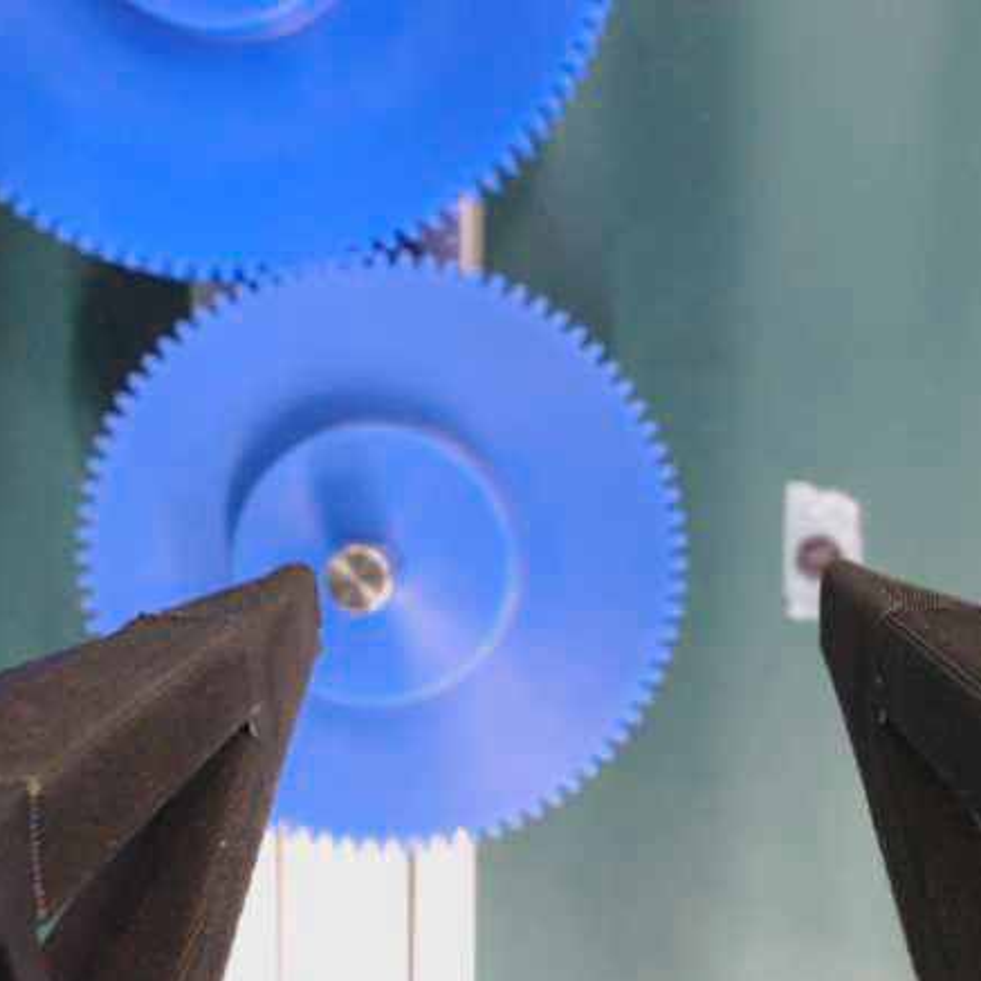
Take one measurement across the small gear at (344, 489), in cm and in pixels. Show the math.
Physical size ≈ 11.5 cm
Endpoints: (183, 326), (607, 755)
Size in pixels = √((607 − 183)² + (755 − 326)²) = 603 px
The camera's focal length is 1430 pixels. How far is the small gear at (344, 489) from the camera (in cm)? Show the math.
Distance = focal length × physical size / size in pixels = 1430 × 11.5 / 603 = 27.3 cm
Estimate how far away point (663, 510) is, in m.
0.271
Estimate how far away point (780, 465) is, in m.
0.323
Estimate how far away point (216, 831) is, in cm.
13.6
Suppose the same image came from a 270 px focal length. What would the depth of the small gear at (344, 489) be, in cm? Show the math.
Distance = focal length × physical size / size in pixels = 270 × 11.5 / 603 = 5.1 cm
